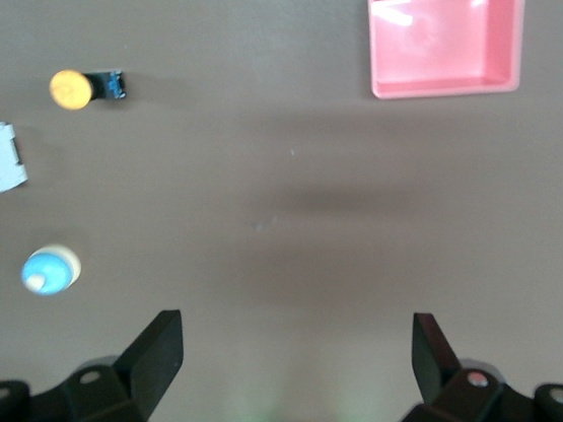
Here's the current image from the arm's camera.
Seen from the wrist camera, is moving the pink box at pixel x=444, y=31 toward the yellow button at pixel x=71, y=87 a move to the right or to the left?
left

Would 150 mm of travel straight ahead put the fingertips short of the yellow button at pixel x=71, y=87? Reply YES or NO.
YES

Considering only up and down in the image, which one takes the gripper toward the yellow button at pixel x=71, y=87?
up

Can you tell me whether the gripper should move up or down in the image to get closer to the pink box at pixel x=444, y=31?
up

